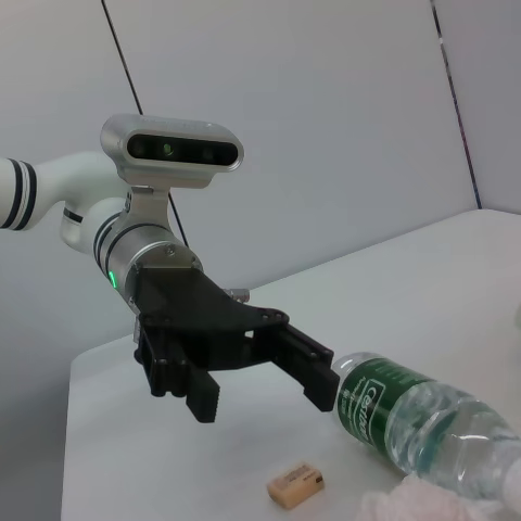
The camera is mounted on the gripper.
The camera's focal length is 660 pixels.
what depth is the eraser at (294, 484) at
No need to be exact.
43 centimeters
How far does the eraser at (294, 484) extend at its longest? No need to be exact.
4 centimeters
